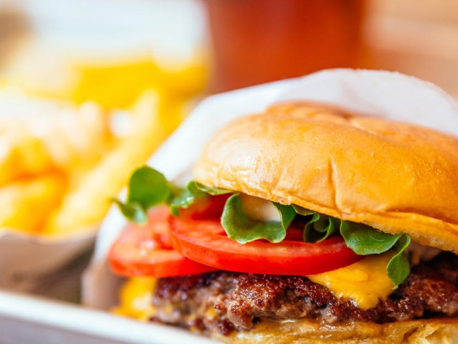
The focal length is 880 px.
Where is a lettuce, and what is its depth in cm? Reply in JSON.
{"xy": [255, 230], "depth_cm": 28.1}
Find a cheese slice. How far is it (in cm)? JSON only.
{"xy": [360, 281], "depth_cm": 27.3}
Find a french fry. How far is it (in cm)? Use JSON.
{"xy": [112, 170], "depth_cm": 36.3}
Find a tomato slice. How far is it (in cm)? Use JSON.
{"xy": [258, 251], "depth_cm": 27.6}
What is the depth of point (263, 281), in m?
0.280
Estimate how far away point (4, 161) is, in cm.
36.5
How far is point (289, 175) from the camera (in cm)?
26.6
